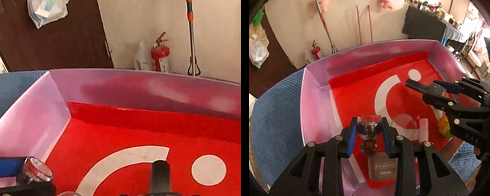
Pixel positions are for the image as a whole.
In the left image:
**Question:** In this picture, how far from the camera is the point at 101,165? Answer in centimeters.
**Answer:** It's 19.9 centimeters away.

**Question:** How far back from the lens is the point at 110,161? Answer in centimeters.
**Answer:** Somewhere near 20.0 centimeters.

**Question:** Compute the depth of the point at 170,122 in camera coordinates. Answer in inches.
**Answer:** It's 7.8 inches away.

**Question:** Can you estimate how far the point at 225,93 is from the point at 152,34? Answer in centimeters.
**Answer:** Around 128.0 centimeters, point to point.

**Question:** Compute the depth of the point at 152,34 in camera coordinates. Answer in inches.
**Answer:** 53.3 inches from the camera.

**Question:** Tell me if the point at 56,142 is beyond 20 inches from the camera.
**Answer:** no

